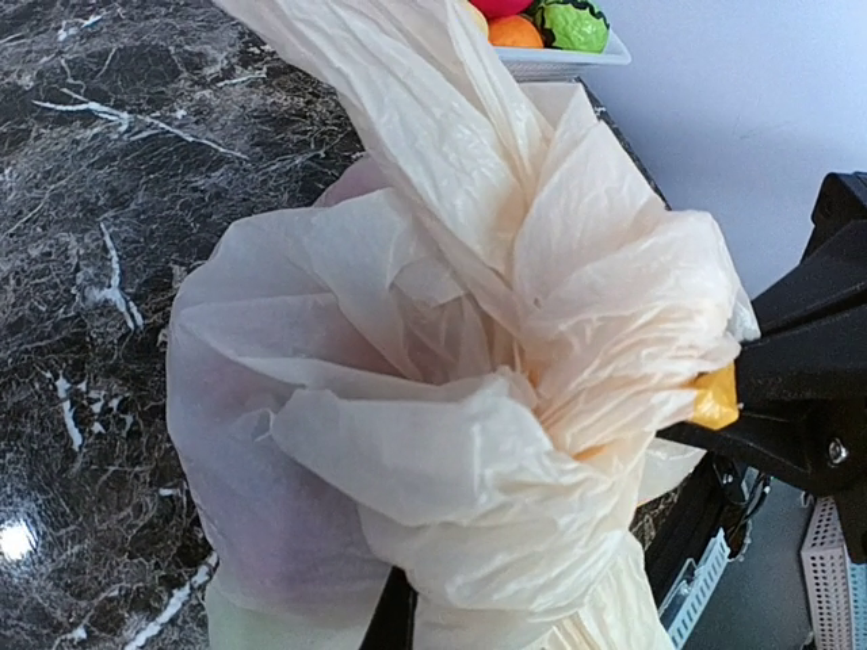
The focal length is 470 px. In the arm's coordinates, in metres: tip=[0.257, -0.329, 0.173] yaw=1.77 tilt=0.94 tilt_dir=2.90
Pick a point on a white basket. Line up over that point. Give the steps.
White basket: at (546, 61)
Where the gripper would land: (433, 572)
Error right in the picture ≈ 0.145 m
Error up in the picture ≈ 0.340 m
Picture right, in the arm's axes = (cos(yaw), sin(yaw)) = (cos(1.77), sin(1.77)) = (-0.198, 0.980)
Picture up, in the arm's axes = (-sin(yaw), cos(yaw)) = (-0.980, -0.198)
Move = error right · picture right + error up · picture up = 0.145 · (-0.198, 0.980) + 0.340 · (-0.980, -0.198) = (-0.362, 0.075) m
Goal = tip + move = (0.257, -0.329) + (-0.362, 0.075) = (-0.105, -0.254) m
Distance to move = √((-0.362)² + 0.075²) = 0.370 m
Lined up before moving (within 0.02 m)? 0.370 ≥ 0.02, so no
